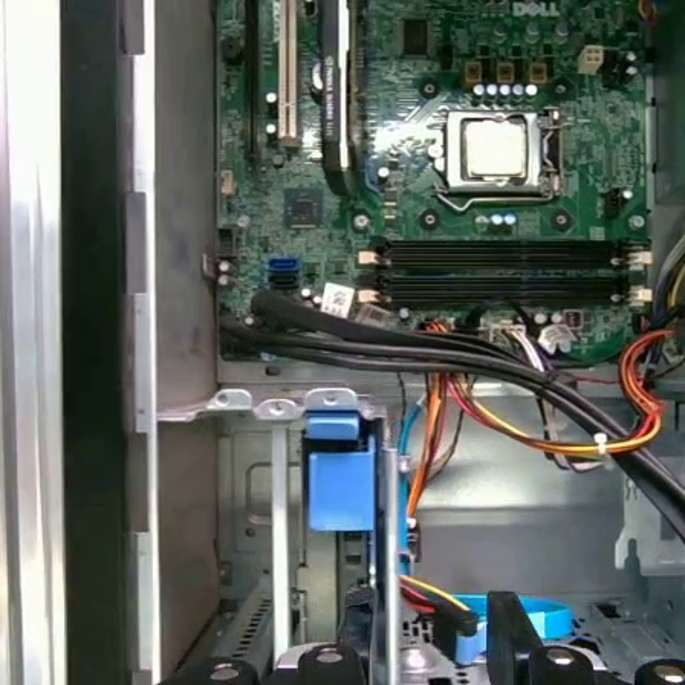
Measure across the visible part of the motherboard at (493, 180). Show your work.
True span ≈ 24.5 cm
Edge pixels: (217, 180), (646, 180)
Apparent span = 646 − 217 = 429 px
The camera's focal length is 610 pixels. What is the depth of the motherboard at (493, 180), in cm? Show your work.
Distance from the camera = focal length × true span / apparent span = 610 × 24.5 / 429 = 34.8 cm
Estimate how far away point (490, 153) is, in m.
0.341
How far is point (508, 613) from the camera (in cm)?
13.2
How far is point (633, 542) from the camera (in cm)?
30.5
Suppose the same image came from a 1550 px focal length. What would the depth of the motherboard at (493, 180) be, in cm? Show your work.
Distance from the camera = focal length × true span / apparent span = 1550 × 24.5 / 429 = 88.5 cm
